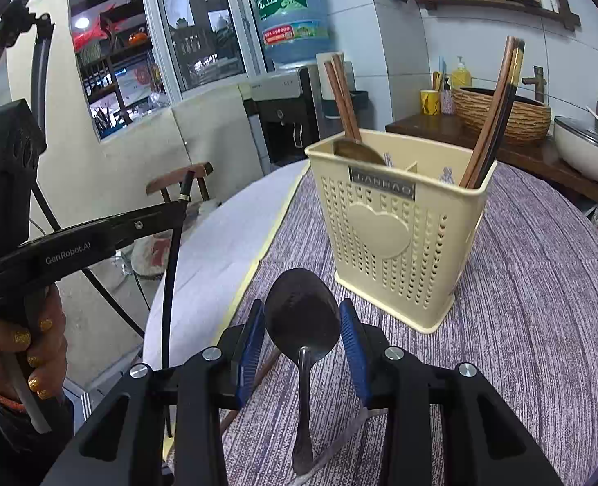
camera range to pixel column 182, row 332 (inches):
10
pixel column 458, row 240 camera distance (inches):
5
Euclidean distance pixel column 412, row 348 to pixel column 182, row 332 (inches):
10
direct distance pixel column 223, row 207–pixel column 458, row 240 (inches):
18
